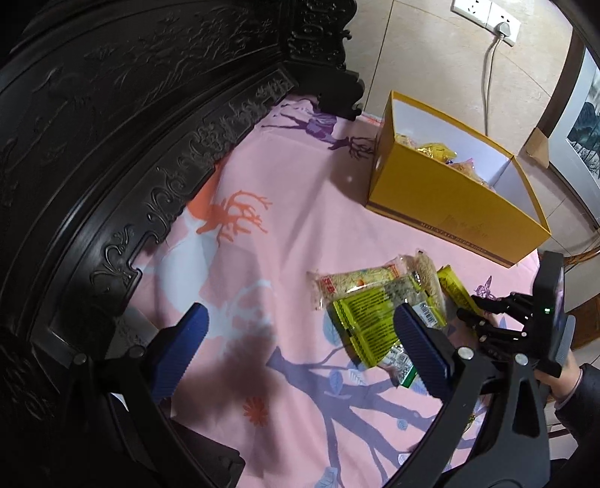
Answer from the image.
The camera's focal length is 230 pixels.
1. Find the distance between the open yellow box at (450, 213) and the camera. Give it in inches.
10.8 inches
2. From the camera's point of view, is the green packet at (367, 319) more than 5 inches away?
yes
3. I need to know which of the pink patterned cloth at (281, 206) and the pale rice-cracker bar at (356, 281) is farther from the camera.
the pink patterned cloth
